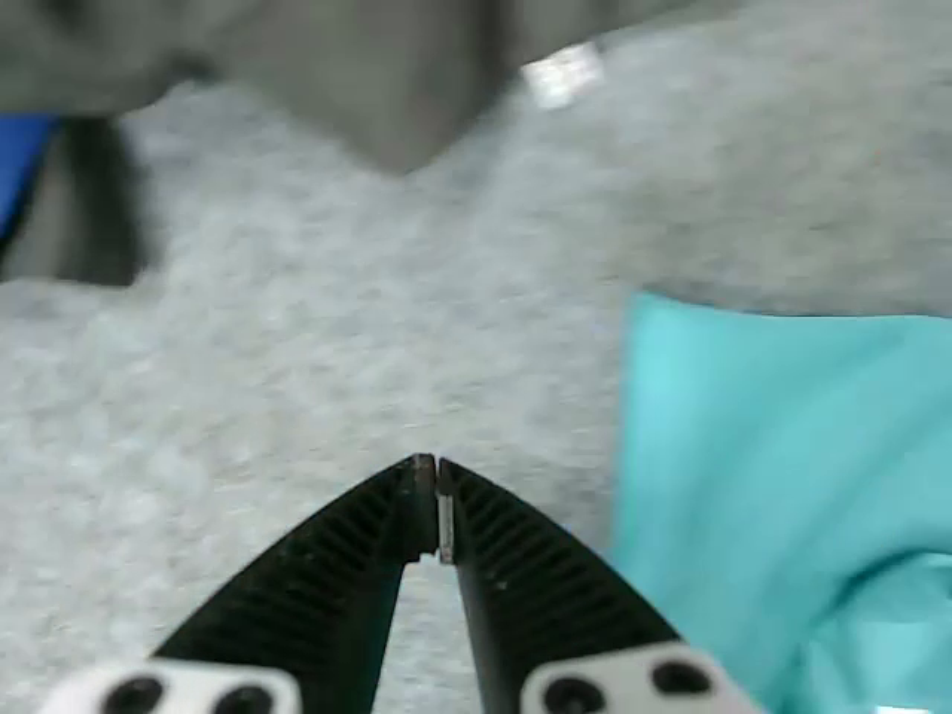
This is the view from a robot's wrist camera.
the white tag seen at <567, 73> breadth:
13mm.
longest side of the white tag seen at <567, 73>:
19mm.
